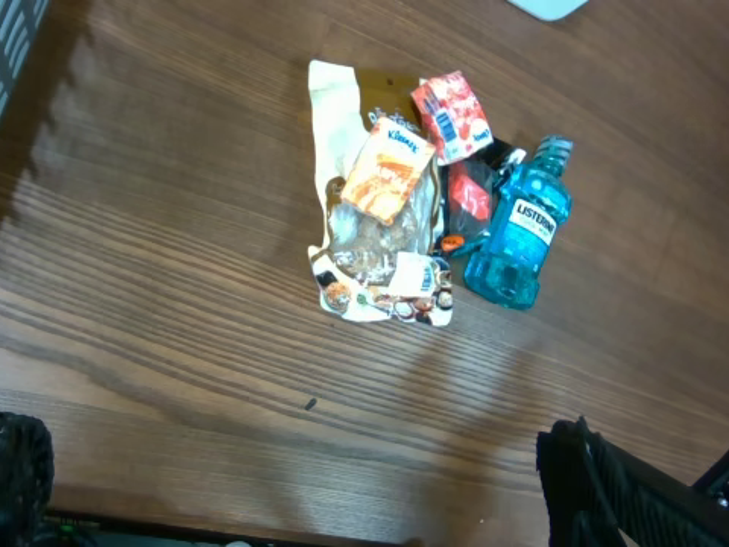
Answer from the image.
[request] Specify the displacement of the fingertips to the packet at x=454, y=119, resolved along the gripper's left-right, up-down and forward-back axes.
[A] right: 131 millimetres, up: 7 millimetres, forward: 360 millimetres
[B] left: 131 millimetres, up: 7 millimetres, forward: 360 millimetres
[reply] [A] right: 131 millimetres, up: 7 millimetres, forward: 360 millimetres
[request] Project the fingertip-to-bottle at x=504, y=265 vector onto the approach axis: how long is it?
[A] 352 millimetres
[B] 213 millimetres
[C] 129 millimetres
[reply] [A] 352 millimetres
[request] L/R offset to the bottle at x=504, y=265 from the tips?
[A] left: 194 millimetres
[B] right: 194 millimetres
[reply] [B] right: 194 millimetres
